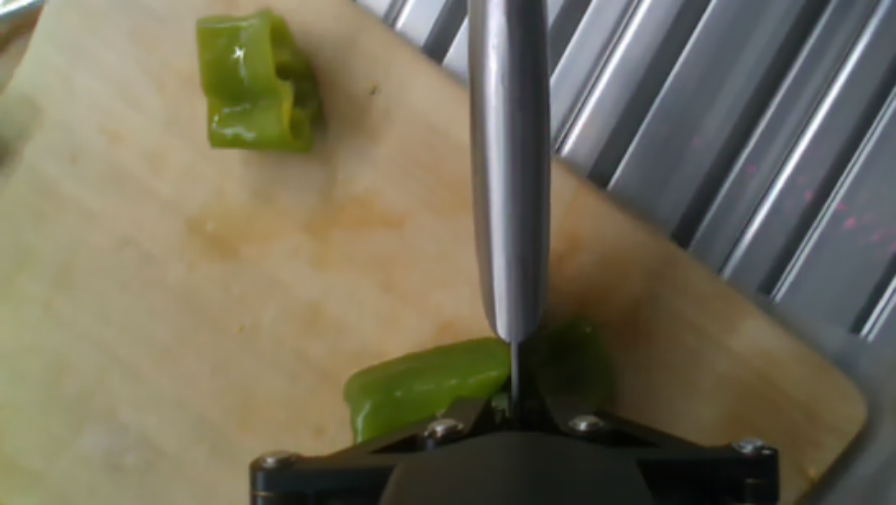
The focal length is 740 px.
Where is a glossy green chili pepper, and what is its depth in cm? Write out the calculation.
Pixel: (257, 76)
Endpoints: (251, 15), (267, 149)
Size in pixels = sqrt((267 - 251)**2 + (149 - 15)**2) = 135 px
True size ~ 4.4 cm
Distance from the camera = focal length * true size / size in pixels = 740 * 4.4 / 135 = 24.1 cm
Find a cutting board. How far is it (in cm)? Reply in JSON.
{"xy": [221, 275], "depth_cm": 27.5}
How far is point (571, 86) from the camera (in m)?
0.285
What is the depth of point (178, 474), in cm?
28.5
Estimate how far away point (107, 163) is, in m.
0.272
